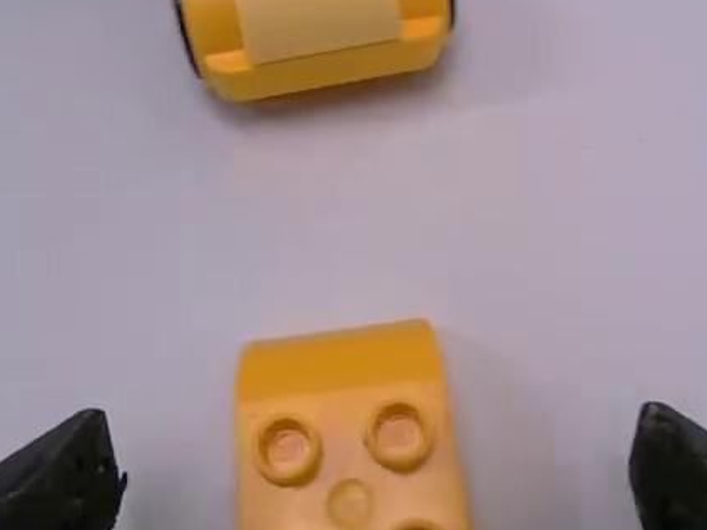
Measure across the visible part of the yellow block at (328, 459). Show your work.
Physical size ≈ 3.1 cm
Endpoints: (238, 461), (457, 458)
Size in the image = sqrt((457 - 238)^2 + (461 - 458)^2) = 219 px
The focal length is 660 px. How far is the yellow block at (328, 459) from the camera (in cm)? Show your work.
Distance from the camera = focal length * physical size / size in the image = 660 * 3.1 / 219 = 9.3 cm
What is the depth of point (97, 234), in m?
0.139
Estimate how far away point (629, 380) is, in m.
0.116
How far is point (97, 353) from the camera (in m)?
0.124
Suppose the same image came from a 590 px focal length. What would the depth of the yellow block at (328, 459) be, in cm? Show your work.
Distance from the camera = focal length * physical size / size in the image = 590 * 3.1 / 219 = 8.4 cm
